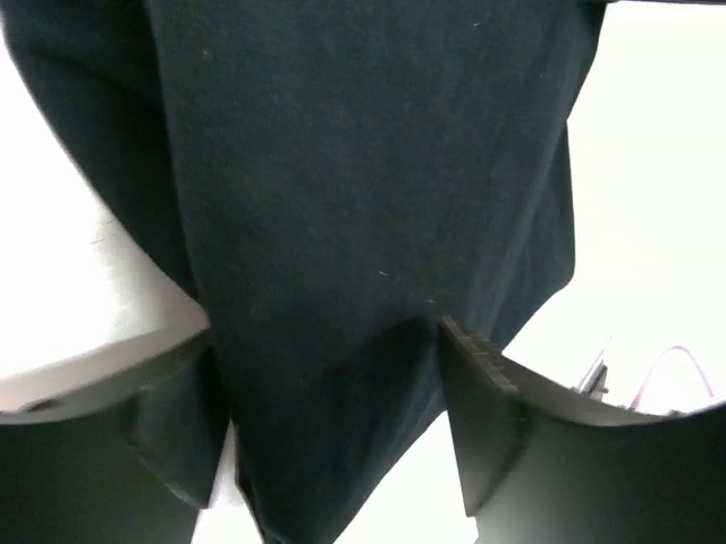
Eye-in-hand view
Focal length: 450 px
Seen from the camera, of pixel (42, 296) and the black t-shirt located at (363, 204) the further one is the black t-shirt located at (363, 204).
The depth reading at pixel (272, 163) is 11.2 cm.
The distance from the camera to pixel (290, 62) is 11.3 cm.
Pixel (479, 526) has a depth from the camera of 9.3 cm.
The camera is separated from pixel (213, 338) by 11.2 cm.
